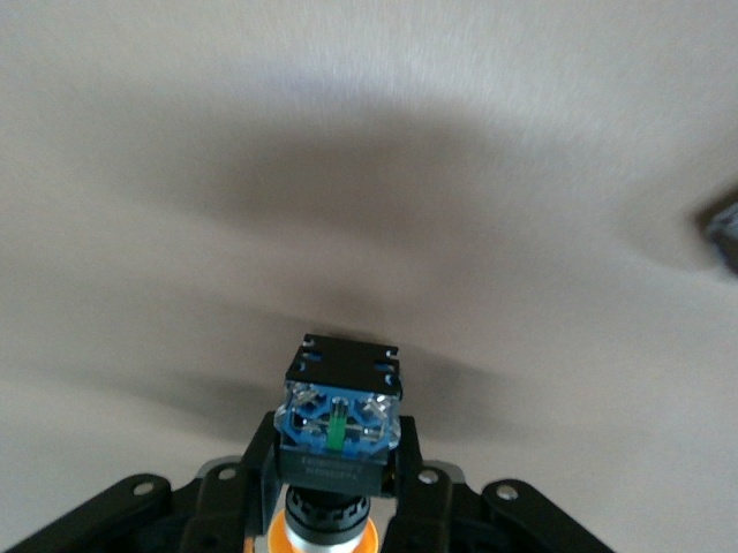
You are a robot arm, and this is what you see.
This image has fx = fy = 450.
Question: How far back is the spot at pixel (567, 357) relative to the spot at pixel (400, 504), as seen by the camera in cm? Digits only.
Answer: 5.1

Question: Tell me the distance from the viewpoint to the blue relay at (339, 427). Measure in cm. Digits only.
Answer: 13.0

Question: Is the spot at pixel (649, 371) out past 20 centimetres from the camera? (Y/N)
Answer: N

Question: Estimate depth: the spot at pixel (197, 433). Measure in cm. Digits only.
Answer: 17.4

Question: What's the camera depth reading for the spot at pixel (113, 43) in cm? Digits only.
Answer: 12.8

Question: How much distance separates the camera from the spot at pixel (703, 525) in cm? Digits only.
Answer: 17.9

